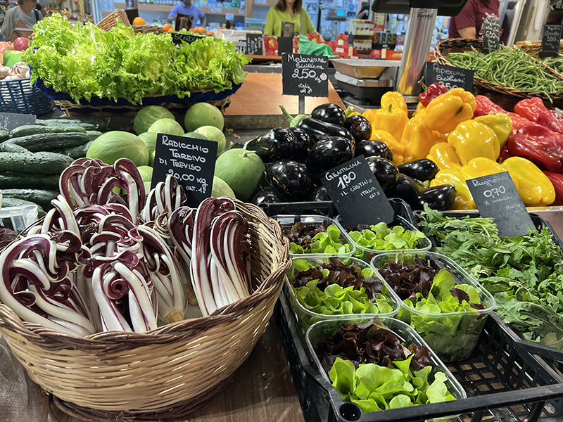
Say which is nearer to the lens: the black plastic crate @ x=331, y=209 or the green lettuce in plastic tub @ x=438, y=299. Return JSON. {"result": "green lettuce in plastic tub"}
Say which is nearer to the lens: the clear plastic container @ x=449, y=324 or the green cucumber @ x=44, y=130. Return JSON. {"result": "clear plastic container"}
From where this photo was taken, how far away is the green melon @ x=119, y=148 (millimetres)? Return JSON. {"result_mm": 1223}
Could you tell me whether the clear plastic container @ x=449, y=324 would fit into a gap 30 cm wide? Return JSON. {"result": true}
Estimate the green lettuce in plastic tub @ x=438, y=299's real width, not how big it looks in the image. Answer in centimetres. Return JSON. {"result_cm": 13.5}
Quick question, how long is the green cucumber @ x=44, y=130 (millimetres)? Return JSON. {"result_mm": 198}
